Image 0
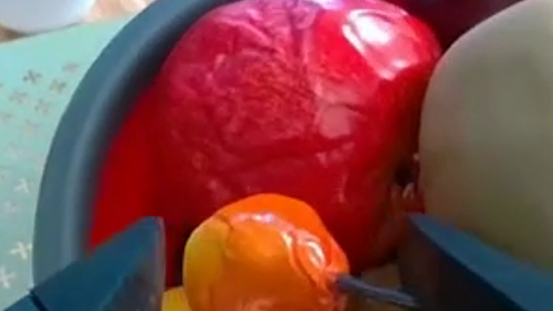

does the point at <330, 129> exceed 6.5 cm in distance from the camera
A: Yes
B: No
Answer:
A
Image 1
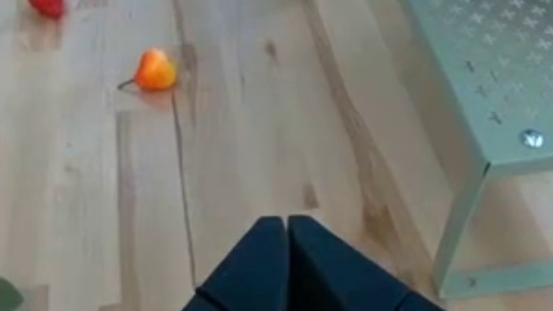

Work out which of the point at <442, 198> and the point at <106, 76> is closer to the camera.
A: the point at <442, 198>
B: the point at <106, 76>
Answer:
A
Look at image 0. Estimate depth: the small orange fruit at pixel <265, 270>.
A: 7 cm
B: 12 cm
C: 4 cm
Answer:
B
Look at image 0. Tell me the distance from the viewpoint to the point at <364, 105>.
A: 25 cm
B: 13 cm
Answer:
B
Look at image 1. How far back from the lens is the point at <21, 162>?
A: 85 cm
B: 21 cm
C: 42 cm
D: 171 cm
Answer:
C
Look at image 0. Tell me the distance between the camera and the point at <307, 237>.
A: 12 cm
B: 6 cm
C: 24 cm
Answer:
A
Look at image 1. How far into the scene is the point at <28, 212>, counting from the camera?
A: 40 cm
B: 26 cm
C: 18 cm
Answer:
A
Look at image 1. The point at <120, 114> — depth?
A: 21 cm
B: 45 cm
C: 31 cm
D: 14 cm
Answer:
B
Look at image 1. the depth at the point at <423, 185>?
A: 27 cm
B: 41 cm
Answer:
B
